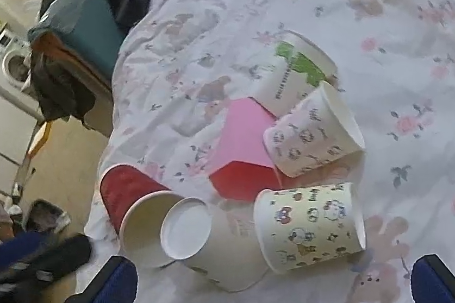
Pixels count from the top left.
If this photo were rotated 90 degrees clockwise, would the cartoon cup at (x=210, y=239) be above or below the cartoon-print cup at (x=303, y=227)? above
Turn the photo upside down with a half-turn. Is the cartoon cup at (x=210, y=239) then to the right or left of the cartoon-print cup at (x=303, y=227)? right
